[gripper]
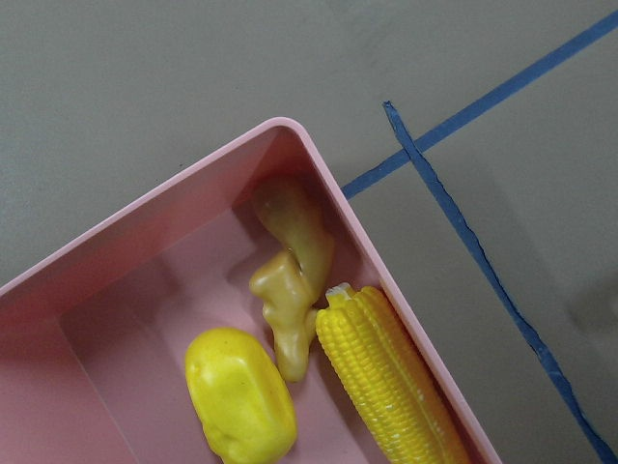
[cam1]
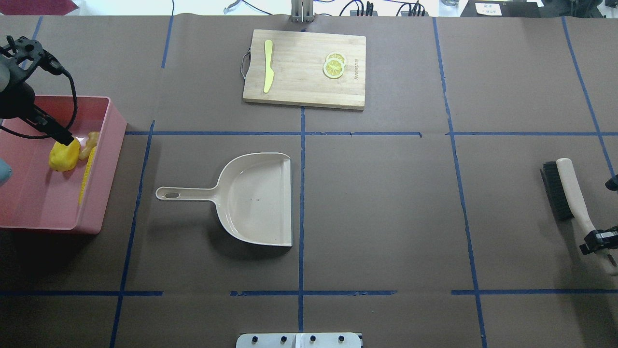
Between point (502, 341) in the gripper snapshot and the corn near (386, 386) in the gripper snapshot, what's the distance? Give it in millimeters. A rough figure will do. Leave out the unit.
97

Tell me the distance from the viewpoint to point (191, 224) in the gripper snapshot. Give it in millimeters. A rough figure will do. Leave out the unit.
308

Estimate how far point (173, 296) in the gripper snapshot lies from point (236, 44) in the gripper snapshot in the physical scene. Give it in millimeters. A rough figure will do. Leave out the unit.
186

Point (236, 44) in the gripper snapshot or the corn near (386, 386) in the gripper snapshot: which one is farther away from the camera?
point (236, 44) in the gripper snapshot

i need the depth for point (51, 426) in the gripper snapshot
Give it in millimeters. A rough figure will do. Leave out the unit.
280

